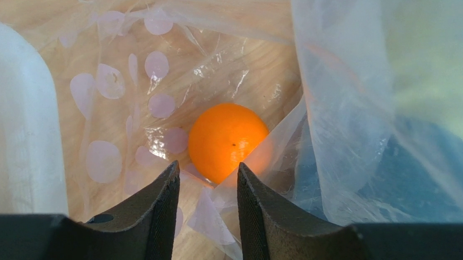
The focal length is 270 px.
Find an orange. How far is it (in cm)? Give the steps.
Position in the image: (227, 141)
Opposite edges: (195, 166), (249, 109)
Span in the image = √((249 - 195)² + (166 - 109)²) = 79 px
Actual span ≈ 6.9 cm
Depth = focal length · actual span / span in the image = 270 · 6.9 / 79 = 23.6 cm
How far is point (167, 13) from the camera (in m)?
0.27
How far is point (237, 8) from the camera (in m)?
0.32
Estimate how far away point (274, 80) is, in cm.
33.5
